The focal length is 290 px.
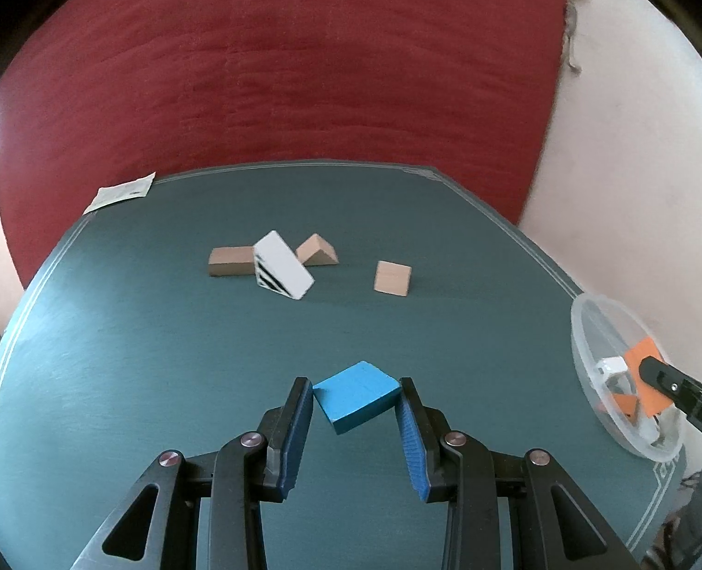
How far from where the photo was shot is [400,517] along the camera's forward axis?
0.372ft

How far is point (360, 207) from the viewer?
15.81 inches

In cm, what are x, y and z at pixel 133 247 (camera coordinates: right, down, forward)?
(-26.7, -5.3, 27.6)

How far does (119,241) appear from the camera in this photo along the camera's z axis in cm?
28.6

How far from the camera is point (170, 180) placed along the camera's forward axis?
0.452 metres

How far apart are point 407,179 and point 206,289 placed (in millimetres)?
440

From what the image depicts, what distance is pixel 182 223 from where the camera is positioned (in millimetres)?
325

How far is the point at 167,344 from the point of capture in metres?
0.183

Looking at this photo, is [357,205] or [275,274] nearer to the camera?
[275,274]

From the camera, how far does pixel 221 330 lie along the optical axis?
0.202 m

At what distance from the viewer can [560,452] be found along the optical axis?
14.2 cm

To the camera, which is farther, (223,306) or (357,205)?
(357,205)

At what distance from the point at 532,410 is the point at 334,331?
17.0cm

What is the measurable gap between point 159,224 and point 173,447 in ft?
1.007

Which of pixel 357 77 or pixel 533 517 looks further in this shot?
pixel 357 77

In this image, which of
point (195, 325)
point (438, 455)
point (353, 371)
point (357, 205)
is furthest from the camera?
point (357, 205)

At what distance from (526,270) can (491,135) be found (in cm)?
58.3

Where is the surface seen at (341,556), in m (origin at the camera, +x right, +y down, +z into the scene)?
(-0.006, 0.134, 0.094)

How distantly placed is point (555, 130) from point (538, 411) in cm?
103.5

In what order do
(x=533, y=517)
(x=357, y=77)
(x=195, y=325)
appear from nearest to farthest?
(x=533, y=517), (x=195, y=325), (x=357, y=77)

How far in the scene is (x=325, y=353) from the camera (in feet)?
0.650

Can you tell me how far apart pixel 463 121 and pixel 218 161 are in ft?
2.030

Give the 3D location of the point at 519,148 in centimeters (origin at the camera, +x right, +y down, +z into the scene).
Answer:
(54.4, -46.3, 74.5)
